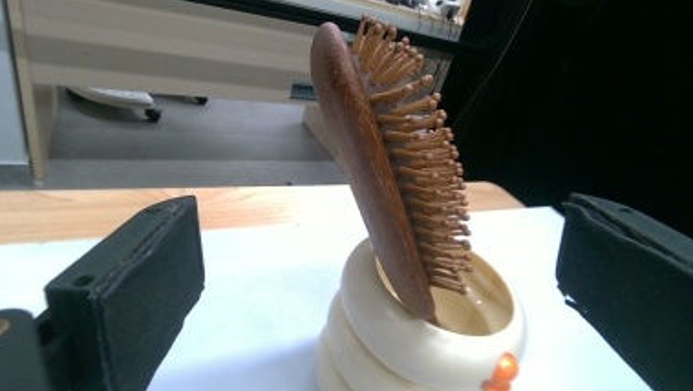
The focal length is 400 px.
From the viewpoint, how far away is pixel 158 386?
8.64 inches

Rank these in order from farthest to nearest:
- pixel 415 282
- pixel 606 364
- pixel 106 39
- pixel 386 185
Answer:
pixel 106 39
pixel 606 364
pixel 415 282
pixel 386 185

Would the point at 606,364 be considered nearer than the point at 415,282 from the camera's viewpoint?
No

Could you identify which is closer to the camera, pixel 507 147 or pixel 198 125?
pixel 507 147

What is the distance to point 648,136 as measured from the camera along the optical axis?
1.165m

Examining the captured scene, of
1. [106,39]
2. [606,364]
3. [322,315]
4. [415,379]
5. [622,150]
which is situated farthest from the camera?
[622,150]

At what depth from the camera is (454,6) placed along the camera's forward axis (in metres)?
1.582

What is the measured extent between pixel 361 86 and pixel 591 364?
0.341m

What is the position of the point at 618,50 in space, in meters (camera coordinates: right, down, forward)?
(0.830, -0.444, 1.212)

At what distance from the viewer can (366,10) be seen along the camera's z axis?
134.4 centimetres

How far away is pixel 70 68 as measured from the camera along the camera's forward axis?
1098 mm

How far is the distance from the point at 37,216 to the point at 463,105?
133.7 cm

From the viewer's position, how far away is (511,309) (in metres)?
0.209

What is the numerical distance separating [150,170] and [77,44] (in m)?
0.478

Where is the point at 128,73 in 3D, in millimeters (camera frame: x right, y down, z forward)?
(-665, -372, 1176)

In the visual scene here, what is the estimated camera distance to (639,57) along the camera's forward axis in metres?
1.164

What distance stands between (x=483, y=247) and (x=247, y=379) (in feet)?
0.978

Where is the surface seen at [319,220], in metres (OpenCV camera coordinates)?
(-0.028, 0.025, 0.406)

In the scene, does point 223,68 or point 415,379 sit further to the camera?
point 223,68

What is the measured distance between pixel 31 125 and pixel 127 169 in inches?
12.37

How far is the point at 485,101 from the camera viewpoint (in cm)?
137.1

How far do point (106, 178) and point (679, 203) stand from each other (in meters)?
1.735

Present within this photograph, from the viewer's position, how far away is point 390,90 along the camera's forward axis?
5.01 inches
